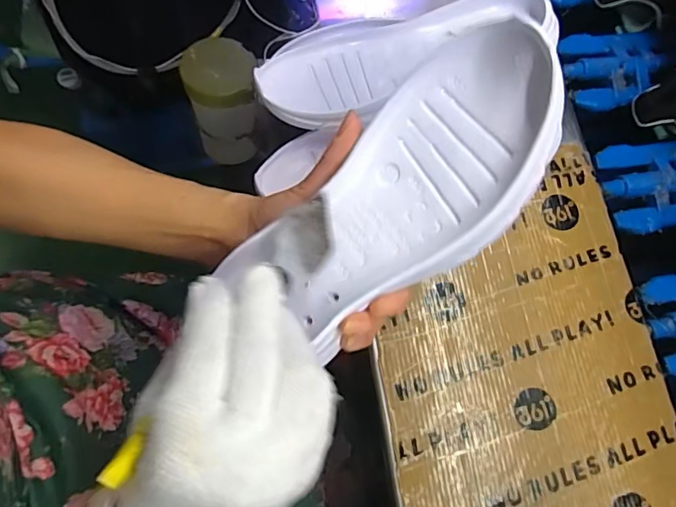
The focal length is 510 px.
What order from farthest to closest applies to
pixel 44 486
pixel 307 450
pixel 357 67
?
pixel 357 67 → pixel 44 486 → pixel 307 450

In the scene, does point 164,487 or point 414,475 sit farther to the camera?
point 414,475

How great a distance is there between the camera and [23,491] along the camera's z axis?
0.332m

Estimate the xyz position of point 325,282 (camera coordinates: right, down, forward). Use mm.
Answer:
(-7, 17, 305)

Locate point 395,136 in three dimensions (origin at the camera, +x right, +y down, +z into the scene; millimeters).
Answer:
(34, -69, 294)

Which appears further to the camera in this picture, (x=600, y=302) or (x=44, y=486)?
(x=600, y=302)

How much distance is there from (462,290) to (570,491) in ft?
0.556

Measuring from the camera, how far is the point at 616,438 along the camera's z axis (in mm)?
399

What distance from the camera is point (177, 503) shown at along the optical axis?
0.200m

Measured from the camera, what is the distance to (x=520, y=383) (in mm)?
408

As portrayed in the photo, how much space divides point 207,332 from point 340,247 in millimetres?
99

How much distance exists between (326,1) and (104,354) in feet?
1.397

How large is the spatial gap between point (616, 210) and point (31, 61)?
80.3 centimetres

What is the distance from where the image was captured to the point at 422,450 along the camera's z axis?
0.399 metres

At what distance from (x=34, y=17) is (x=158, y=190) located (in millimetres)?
579

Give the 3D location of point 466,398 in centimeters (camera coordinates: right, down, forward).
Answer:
(10.2, 11.4, 40.6)

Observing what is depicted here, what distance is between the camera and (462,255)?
27.3 centimetres

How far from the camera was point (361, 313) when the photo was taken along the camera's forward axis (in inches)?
11.36

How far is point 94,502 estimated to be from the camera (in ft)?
0.705

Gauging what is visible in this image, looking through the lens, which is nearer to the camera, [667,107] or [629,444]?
[629,444]

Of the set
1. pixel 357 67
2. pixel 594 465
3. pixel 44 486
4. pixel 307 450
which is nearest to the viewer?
pixel 307 450

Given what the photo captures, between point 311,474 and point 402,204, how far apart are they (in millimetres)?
147

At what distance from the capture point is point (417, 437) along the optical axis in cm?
40.1
